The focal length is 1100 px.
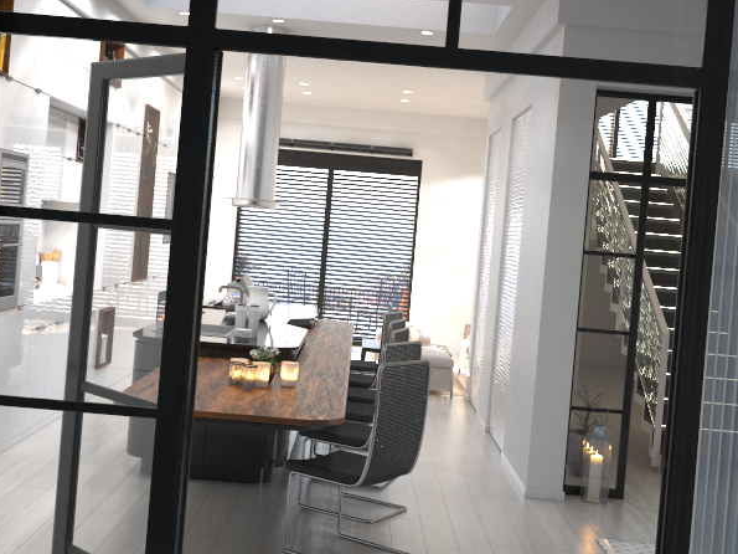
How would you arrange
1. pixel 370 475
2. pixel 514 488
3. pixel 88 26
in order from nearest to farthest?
pixel 88 26 → pixel 370 475 → pixel 514 488

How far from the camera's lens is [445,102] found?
13.9m

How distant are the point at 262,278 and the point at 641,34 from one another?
13175mm

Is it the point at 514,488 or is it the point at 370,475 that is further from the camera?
the point at 514,488

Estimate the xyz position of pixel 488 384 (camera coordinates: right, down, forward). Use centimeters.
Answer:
(104, 93, 965)

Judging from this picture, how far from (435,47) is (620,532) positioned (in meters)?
4.37

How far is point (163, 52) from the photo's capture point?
2955mm

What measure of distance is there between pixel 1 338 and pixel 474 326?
8.50m

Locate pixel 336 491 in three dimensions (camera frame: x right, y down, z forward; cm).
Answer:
(-20, 134, 694)

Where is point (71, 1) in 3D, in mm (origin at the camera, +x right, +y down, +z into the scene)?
(-808, -746, 2947)

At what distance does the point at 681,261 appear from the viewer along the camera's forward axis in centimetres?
300

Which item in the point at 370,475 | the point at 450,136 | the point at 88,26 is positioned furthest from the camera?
the point at 450,136

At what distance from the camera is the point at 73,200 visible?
9.75 feet

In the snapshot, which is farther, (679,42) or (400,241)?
(400,241)

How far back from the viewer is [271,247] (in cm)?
1571

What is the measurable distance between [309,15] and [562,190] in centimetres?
443

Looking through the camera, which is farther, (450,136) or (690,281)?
(450,136)

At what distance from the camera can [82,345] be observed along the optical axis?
118 inches

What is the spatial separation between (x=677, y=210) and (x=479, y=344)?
631 cm

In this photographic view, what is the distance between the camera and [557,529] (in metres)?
6.48

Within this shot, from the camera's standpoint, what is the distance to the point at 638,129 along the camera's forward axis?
732 centimetres

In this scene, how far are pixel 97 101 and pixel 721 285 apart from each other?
1694 mm

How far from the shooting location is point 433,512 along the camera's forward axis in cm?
663
